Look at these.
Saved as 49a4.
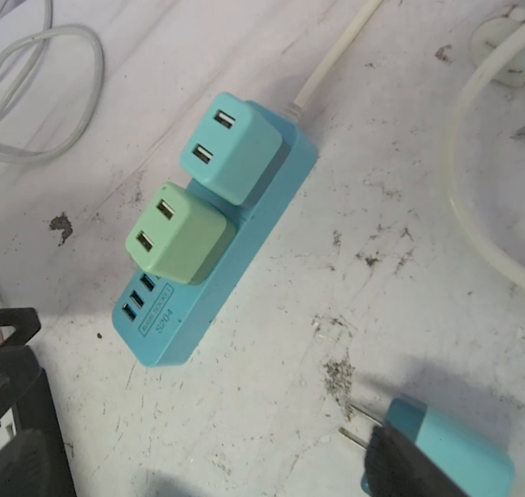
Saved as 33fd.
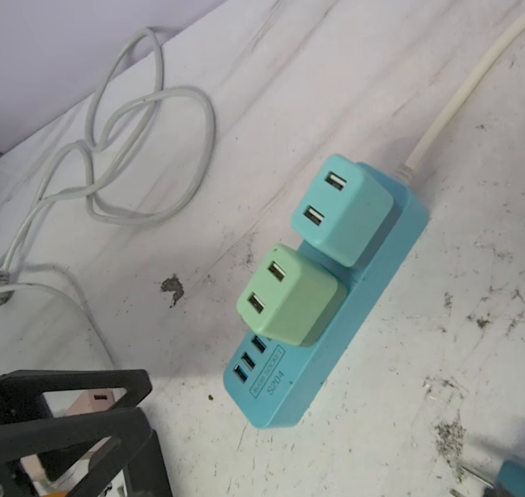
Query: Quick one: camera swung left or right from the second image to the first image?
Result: right
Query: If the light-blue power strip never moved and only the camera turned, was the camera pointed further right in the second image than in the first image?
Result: no
